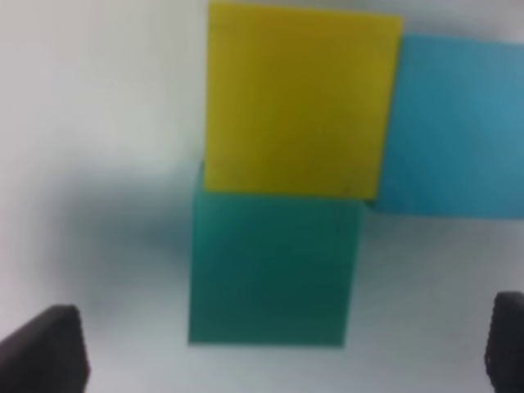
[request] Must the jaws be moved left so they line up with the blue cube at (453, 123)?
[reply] No.
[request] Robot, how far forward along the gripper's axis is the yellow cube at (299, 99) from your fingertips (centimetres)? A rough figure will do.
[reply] That'd be 1cm.
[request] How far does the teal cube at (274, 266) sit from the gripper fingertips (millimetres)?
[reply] Close to 13mm.
